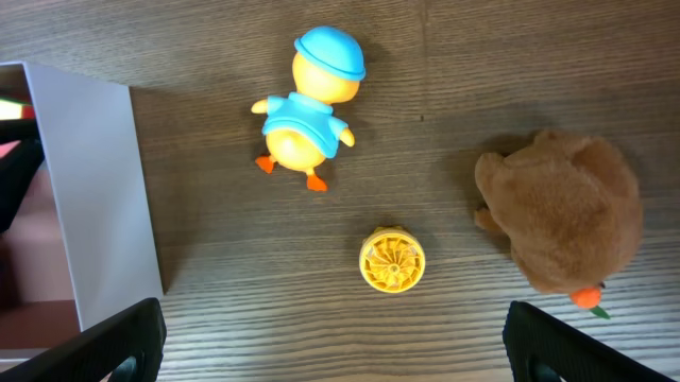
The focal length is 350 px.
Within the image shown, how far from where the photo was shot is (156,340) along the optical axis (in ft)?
0.298

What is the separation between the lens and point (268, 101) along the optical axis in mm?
253

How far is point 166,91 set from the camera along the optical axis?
0.945ft

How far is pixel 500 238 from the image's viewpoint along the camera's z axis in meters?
0.286

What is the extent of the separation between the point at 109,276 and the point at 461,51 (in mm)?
312

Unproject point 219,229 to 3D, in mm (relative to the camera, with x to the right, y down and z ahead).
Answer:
(-103, 35, 302)

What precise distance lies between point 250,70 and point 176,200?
12.8 cm

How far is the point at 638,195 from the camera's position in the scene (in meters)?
0.202

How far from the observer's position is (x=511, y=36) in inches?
10.40

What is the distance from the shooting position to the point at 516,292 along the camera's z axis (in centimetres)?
29.1

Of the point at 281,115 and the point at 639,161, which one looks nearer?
the point at 281,115

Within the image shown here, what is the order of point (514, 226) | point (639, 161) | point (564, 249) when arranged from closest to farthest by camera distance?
1. point (564, 249)
2. point (514, 226)
3. point (639, 161)

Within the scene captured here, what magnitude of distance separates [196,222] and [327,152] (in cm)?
14.0

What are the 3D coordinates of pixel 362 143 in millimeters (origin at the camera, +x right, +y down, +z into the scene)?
(21, -38, 283)

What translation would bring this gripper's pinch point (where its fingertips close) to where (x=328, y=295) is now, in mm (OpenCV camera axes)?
(-7, 58, 208)

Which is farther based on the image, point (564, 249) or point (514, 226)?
point (514, 226)

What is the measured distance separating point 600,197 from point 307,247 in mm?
209

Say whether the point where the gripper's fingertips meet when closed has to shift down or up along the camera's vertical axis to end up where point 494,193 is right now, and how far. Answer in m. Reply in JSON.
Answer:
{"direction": "up", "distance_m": 0.032}

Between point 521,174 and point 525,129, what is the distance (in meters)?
0.076

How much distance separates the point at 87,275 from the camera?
0.733 ft

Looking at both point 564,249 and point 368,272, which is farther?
point 368,272

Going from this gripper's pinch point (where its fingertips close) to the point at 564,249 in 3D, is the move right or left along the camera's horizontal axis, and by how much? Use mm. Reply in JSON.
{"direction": "right", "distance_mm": 138}

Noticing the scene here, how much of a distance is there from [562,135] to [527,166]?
0.061 meters

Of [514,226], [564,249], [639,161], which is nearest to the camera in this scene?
[564,249]

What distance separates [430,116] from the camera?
0.907 feet

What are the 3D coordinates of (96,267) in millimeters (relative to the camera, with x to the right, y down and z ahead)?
(-164, 53, 233)

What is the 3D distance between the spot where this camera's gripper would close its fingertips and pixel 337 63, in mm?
182
